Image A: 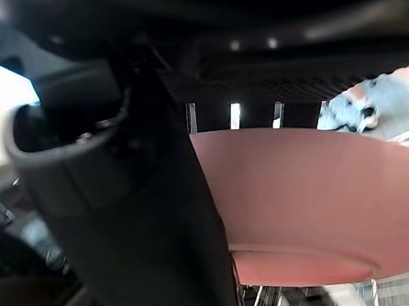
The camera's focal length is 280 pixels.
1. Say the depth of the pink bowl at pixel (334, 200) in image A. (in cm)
9.1 cm
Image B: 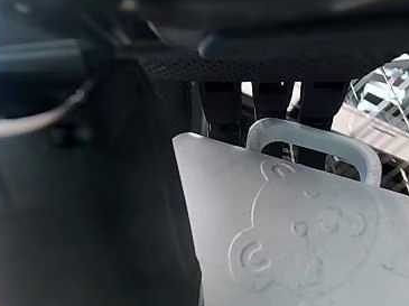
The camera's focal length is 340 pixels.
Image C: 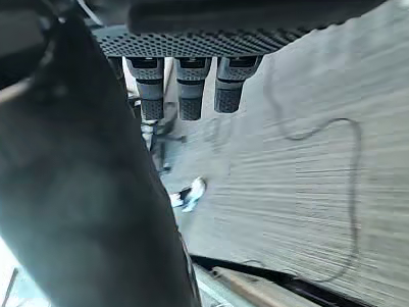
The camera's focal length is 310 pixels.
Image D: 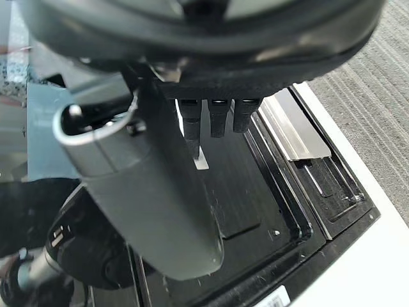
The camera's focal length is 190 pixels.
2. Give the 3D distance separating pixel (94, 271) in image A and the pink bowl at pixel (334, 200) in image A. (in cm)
7.6 cm
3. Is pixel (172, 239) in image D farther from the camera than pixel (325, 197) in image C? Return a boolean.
false
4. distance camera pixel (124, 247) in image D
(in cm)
11.7 cm
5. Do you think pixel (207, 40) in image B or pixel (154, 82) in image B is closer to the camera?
pixel (207, 40) in image B
